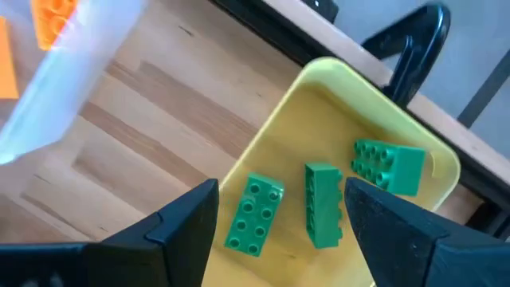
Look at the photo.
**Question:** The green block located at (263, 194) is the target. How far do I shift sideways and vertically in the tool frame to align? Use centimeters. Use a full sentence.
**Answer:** In the gripper's own frame, pointing the fingers straight at the green block located at (263, 194) calls for a shift of 0.8 cm to the left and 5.7 cm down.

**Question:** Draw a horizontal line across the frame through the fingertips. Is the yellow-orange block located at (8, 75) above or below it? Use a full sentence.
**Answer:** In the frame, the yellow-orange block located at (8, 75) is above the fingertips.

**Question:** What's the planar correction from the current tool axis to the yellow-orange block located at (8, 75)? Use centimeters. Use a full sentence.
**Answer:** To center the yellow-orange block located at (8, 75) on the tool axis, the gripper moves 21.1 cm to the left and 3.5 cm up.

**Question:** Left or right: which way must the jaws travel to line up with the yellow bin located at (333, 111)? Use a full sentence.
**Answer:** To line up with the yellow bin located at (333, 111), the gripper must shift right.

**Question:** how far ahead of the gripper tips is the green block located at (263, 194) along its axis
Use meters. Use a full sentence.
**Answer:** The remaining forward travel before the fingers are even with the green block located at (263, 194) is 0.086 m.

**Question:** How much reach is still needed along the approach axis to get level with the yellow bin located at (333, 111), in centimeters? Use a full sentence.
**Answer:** The approach-axis offset between the TCP and the yellow bin located at (333, 111) is 12.6 cm.

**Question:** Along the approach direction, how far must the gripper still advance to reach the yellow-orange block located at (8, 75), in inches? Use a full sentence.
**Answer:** In the gripper's forward direction, the gap from the tips to the yellow-orange block located at (8, 75) measures 4.5 in.

